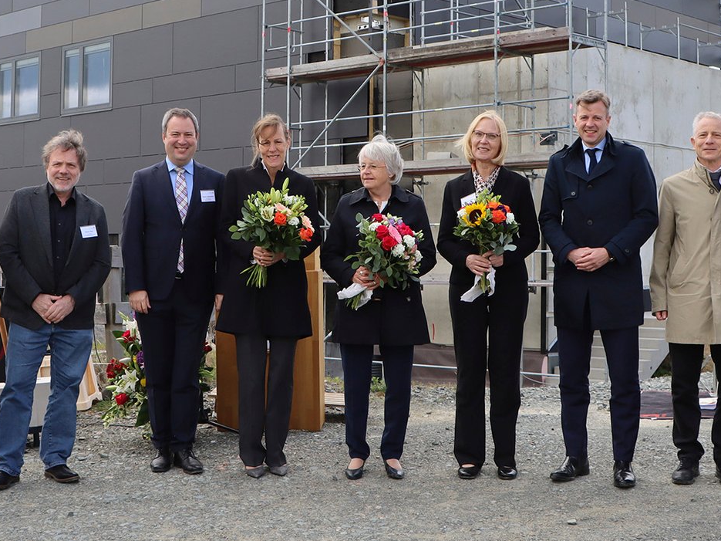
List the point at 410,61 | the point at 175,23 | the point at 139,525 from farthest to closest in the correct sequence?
the point at 175,23 > the point at 410,61 > the point at 139,525

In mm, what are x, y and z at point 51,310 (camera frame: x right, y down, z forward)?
(-1686, 219, 5719)

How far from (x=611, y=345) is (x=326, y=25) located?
10.9 meters

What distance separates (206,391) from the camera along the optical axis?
809 cm

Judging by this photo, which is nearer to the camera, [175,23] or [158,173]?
[158,173]

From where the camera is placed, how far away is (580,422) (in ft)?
19.6

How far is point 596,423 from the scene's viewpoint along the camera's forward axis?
8541mm

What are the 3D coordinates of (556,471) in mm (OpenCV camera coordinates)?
(1081, 1115, 6043)

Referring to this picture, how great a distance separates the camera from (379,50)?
1607 cm

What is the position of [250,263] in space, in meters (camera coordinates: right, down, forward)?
(-0.64, -0.04, 6.11)

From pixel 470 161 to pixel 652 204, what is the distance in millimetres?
1000

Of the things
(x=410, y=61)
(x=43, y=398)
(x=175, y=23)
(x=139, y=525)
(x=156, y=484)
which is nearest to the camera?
(x=139, y=525)

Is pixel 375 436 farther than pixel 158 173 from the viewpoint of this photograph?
Yes

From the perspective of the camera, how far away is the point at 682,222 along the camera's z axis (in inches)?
237

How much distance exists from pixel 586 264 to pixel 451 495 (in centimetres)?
140

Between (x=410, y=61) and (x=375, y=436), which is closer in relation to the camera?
(x=375, y=436)

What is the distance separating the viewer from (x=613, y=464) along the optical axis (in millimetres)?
6519

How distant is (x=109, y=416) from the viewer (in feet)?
24.8

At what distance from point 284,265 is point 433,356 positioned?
8423 mm

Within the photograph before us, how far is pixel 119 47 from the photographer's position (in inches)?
746

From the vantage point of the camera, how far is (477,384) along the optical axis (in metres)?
6.01

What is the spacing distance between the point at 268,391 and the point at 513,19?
12.4 m

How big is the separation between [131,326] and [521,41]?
814 cm
